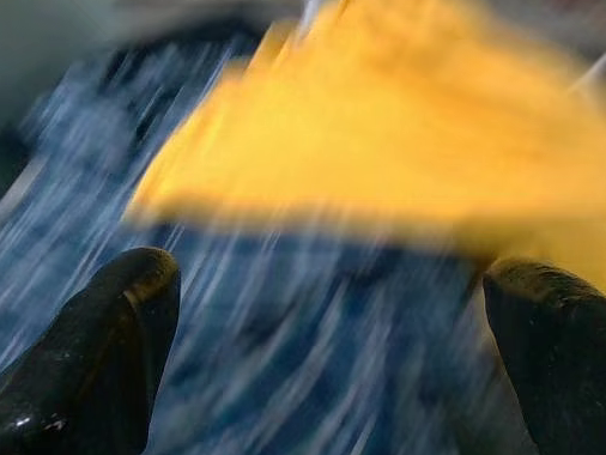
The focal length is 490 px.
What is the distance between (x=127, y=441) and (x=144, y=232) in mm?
141

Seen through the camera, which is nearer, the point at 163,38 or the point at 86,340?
the point at 86,340

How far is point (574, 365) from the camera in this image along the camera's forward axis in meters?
0.072

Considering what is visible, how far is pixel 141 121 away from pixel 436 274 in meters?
0.183

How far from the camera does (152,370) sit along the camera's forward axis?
0.280ft

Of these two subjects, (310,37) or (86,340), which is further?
(310,37)

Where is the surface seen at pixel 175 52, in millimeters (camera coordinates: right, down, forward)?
(-79, -109, 308)

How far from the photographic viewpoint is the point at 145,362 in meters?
0.080

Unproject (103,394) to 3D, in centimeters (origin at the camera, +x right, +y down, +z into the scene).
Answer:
(-2.6, 2.2, 6.3)

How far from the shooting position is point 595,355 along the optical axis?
67mm

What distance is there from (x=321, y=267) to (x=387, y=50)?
119 millimetres

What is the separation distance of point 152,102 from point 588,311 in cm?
25.8

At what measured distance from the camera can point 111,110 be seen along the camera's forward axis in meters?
0.275

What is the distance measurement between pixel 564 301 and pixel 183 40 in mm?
295

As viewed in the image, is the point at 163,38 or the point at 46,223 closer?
the point at 46,223

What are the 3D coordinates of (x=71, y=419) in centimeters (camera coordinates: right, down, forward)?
(-2.8, 2.3, 5.7)

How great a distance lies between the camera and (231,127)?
0.720ft

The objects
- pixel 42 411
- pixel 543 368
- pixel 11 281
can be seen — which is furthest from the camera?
pixel 11 281

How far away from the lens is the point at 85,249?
21.4cm

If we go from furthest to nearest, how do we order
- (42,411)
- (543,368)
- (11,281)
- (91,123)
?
(91,123), (11,281), (543,368), (42,411)

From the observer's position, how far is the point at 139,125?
0.268 metres

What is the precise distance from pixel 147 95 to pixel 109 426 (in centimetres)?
24.8

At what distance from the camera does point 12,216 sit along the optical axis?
0.747 ft
